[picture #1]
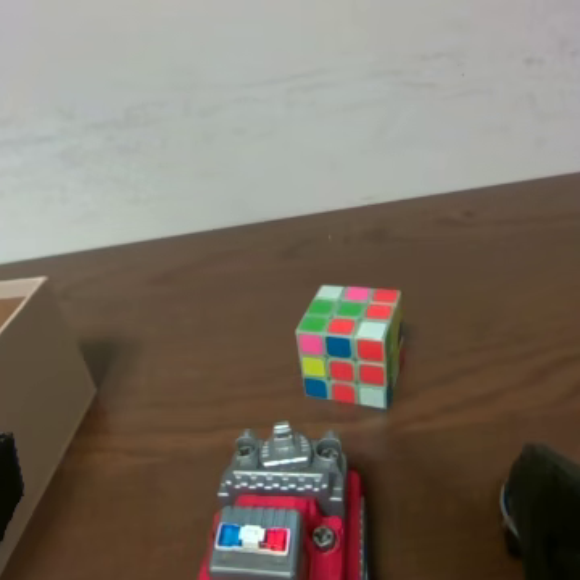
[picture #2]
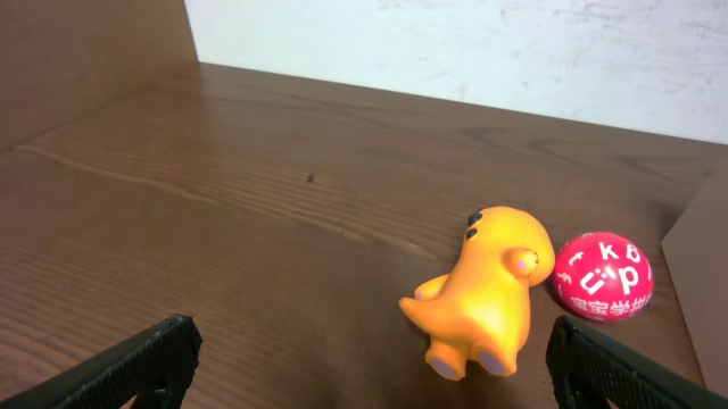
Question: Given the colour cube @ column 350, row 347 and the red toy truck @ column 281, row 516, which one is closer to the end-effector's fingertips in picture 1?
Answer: the red toy truck

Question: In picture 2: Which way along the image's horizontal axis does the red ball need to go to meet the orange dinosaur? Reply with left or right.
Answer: left

